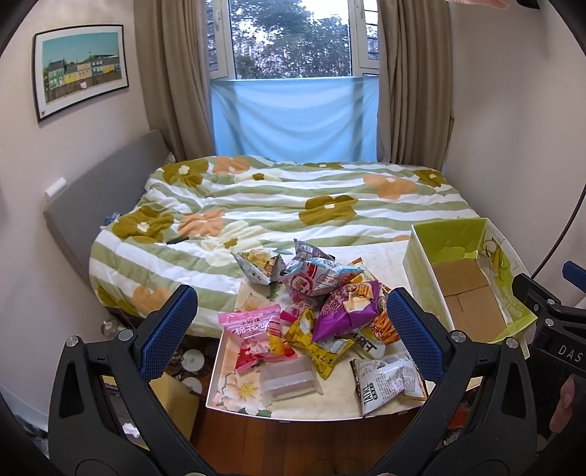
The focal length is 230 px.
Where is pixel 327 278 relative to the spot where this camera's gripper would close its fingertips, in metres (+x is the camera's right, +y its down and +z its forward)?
(0.061, 0.057, 0.243)

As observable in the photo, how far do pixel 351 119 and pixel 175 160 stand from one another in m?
1.373

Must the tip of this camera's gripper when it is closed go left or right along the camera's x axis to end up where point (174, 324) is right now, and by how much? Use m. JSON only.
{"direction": "left", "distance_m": 0.052}

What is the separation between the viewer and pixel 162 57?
1.042 m

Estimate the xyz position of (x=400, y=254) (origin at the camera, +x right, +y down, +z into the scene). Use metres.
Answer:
(0.287, 0.081, 0.546)

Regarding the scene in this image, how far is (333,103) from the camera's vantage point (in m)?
1.449

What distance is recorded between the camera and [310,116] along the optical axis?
152.2 cm

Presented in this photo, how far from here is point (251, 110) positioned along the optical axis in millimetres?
1511

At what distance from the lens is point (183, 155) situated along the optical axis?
1.534 m

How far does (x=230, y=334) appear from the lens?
15.49 inches

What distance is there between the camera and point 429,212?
3.153 feet

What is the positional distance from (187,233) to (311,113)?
1.188 m

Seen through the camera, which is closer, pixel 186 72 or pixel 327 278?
pixel 327 278

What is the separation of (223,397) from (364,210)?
0.924 m

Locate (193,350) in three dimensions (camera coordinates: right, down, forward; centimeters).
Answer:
(-50.7, 65.4, 95.4)

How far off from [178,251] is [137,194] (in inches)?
22.88

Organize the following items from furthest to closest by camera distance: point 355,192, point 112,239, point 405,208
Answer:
point 355,192 → point 405,208 → point 112,239

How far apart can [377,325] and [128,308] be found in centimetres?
96.6

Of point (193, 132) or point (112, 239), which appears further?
point (193, 132)

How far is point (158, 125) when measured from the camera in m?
1.376

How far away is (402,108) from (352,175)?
0.640 metres

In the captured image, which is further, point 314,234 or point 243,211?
point 243,211

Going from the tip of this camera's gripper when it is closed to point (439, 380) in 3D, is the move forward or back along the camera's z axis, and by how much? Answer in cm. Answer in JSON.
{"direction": "back", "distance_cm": 7.6}

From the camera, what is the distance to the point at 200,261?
850mm

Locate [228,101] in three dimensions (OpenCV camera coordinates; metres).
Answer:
(-0.475, -0.918, 1.462)

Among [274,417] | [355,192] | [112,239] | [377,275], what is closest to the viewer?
[274,417]

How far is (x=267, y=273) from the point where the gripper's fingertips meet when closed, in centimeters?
33.3
